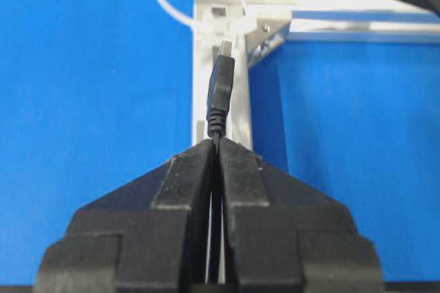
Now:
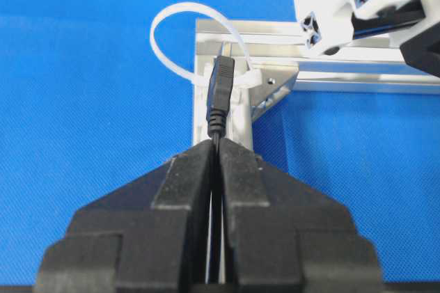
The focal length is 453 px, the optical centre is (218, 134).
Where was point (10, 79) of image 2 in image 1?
[19, 32]
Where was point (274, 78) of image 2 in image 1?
[269, 25]
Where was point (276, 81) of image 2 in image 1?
[270, 28]
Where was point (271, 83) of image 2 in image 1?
[266, 30]
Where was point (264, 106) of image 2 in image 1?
[260, 53]
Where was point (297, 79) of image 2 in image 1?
[291, 29]
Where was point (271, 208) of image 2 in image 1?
on the gripper
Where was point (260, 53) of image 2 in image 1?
[256, 3]
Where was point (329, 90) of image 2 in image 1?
[322, 40]
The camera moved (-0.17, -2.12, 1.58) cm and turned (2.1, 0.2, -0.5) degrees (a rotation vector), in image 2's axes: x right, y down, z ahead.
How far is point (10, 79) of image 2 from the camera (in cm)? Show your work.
Same point in image 1: (19, 32)
Lens distortion: small
Corrected for the turn = (19, 32) rotated by (-2.1, -0.2, 0.5) degrees = (19, 47)
Disparity in y = 47 - 79 = -32 px
Pixels from centre = 47 - 134 = -87 px
Depth = (focal length * move down - pixels from centre * move ahead) / disparity = (453 * (-2.12) - (-87) * 1.58) / (-32) = (-960.36 - (-137.46)) / (-32) = -822.9 / (-32) = 25.7 cm
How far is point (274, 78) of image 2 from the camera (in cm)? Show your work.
Same point in image 1: (269, 25)
Lens distortion: small
Corrected for the turn = (269, 25) rotated by (-2.1, -0.2, 0.5) degrees = (268, 43)
Disparity in y = 43 - 78 = -35 px
Pixels from centre = 43 - 134 = -91 px
Depth = (focal length * move down - pixels from centre * move ahead) / disparity = (453 * (-2.12) - (-91) * 1.58) / (-35) = (-960.36 - (-143.78)) / (-35) = -816.58 / (-35) = 23.3 cm
